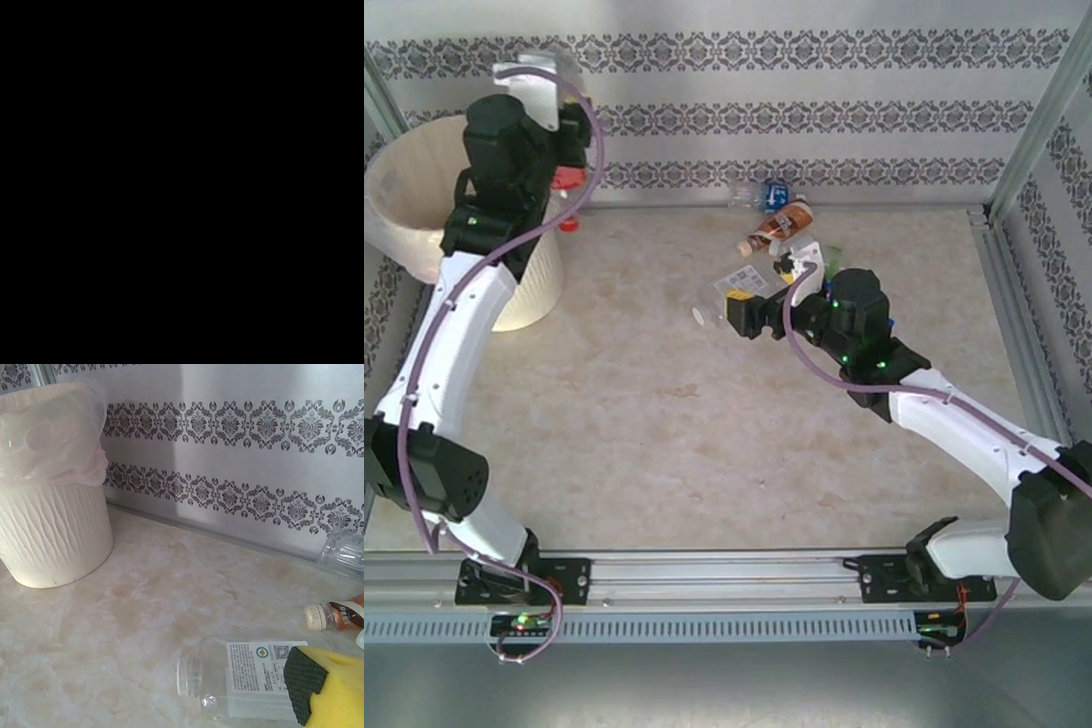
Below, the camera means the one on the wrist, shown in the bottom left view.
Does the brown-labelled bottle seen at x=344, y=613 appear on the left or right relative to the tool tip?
right
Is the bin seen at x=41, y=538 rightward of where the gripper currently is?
no
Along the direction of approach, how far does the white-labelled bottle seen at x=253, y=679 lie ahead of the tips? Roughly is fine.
about 14 cm
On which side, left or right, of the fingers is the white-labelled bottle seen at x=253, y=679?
right
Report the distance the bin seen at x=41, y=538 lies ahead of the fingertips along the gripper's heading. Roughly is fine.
about 37 cm
